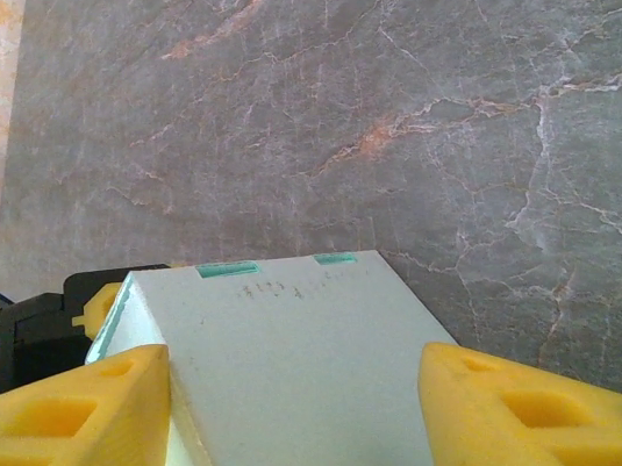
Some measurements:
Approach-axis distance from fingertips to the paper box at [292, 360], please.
1 centimetre.
